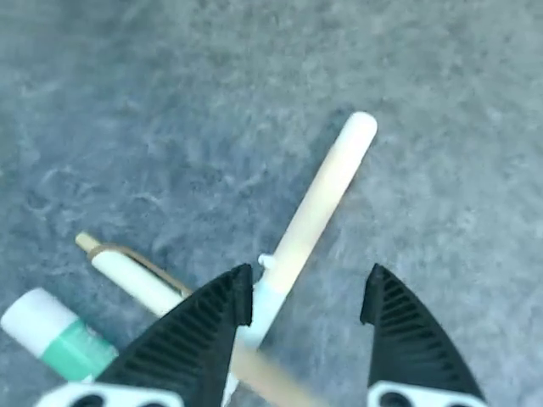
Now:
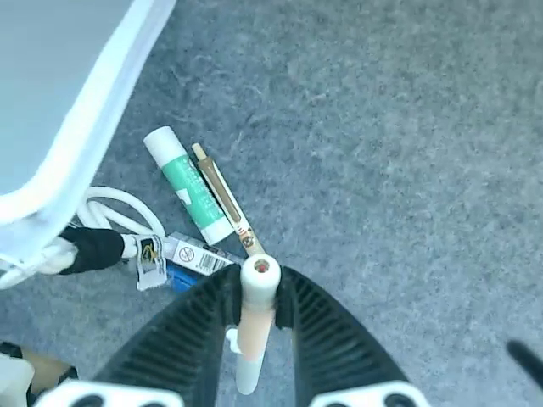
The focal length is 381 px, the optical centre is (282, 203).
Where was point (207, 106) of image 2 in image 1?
[74, 246]
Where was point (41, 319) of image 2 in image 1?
out of view
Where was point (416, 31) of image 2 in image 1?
[343, 33]
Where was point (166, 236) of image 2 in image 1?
out of view
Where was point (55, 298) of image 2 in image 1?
out of view
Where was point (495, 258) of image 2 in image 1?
out of view
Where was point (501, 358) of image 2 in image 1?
out of view
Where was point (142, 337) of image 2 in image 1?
on the gripper
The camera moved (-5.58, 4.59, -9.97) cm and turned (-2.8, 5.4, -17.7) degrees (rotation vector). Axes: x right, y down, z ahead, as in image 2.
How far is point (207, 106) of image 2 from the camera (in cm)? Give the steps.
Match in image 1: (74, 246)
Lens distortion: small
Corrected for the turn = (74, 246) rotated by (2.8, -5.4, 17.7) degrees = (25, 155)
Parallax in x = 25 - 207 = -182 px
Pixels from centre = 25 - 282 = -257 px
Depth = (focal length * move right - pixels from centre * move ahead) / parallax = (381 * (-5.58) - (-257) * (-9.97)) / (-182) = (-2125.98 - 2562.29) / (-182) = -4688.27 / (-182) = 25.8 cm
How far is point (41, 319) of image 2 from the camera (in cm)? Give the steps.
Match in image 1: out of view, so can't triangulate
Estimated depth ≈ 28.0 cm
